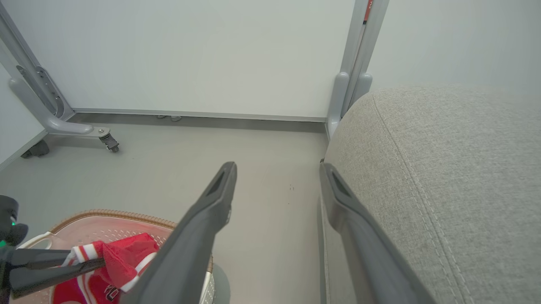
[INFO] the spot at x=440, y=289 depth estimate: 13.6 cm
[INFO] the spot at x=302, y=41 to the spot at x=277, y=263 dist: 54.9 cm
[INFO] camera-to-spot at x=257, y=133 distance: 75.7 cm
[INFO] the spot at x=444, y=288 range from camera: 13.4 cm
